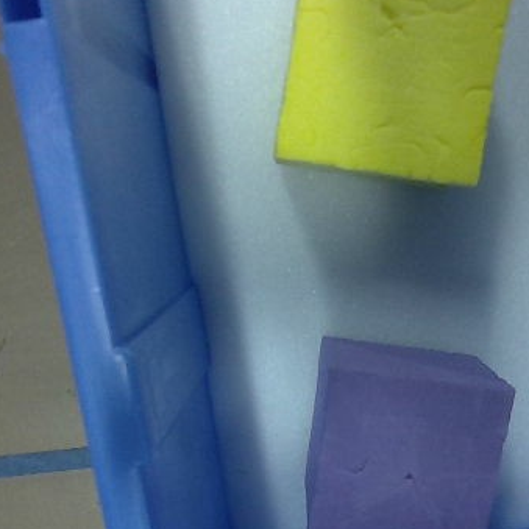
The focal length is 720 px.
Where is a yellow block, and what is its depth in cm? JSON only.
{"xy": [394, 66], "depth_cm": 21.2}
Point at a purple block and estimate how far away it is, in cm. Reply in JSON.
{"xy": [408, 450], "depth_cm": 22.6}
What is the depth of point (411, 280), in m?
0.281
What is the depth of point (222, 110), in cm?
26.7
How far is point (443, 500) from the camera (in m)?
0.230
